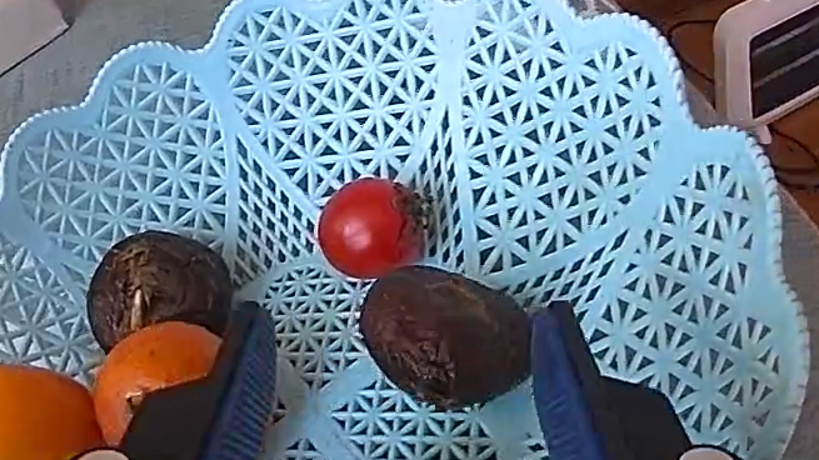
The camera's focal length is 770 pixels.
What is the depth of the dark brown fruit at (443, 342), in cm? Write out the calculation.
Actual span ~ 2.7 cm
Edge pixels: (421, 400), (468, 279)
Apparent span = sqrt((468 - 421)**2 + (400 - 279)**2) = 130 px
Depth = focal length * actual span / apparent span = 770 * 2.7 / 130 = 16.0 cm
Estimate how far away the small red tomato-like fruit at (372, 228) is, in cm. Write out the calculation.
Actual span ~ 2.7 cm
Edge pixels: (318, 228), (420, 228)
Apparent span = 420 - 318 = 102 px
Depth = focal length * actual span / apparent span = 770 * 2.7 / 102 = 20.4 cm
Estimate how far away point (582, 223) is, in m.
0.176
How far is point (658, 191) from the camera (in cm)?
15.5
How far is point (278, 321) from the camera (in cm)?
20.4
